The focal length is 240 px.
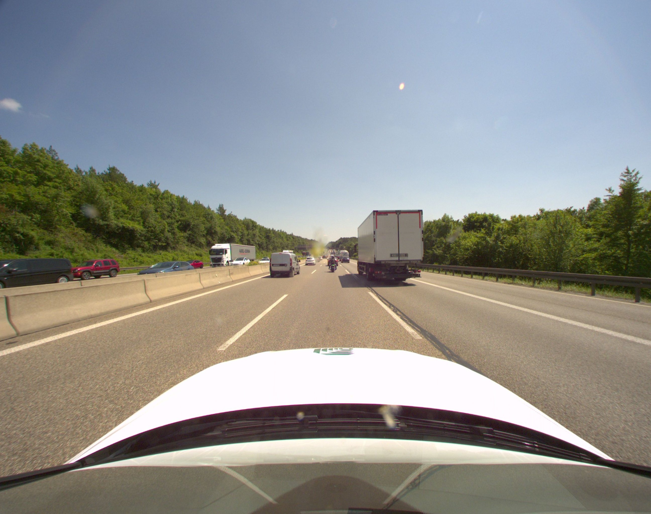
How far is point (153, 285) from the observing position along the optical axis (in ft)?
29.0

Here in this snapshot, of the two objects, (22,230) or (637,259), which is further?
(22,230)

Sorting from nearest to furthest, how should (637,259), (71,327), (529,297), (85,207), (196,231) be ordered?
(71,327), (529,297), (637,259), (85,207), (196,231)

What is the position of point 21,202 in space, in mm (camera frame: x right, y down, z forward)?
(-37136, -6354, 29303)

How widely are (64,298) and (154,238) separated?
48.2 meters

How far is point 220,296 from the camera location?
386 inches

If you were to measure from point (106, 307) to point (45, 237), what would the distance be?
35.1m

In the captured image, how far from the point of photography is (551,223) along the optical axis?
1925cm

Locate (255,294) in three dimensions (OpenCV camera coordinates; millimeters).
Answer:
(-3137, 1609, 10265)

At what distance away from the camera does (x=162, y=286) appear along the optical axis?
367 inches

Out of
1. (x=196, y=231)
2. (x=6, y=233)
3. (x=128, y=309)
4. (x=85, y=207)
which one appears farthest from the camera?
(x=196, y=231)

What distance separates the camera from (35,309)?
5337mm

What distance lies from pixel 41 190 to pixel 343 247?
58.6 metres

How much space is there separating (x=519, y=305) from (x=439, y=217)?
33067 mm

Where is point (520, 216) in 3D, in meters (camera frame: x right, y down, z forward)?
(19.83, -4.00, 25.34)

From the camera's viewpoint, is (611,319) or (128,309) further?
(128,309)

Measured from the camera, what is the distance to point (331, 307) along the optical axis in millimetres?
7261

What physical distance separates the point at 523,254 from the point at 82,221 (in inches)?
2237

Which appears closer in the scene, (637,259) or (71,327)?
(71,327)

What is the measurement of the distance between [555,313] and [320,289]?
316 inches

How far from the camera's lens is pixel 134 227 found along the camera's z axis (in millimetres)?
39938

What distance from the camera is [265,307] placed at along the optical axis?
7458 mm

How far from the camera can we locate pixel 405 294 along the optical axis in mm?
9584
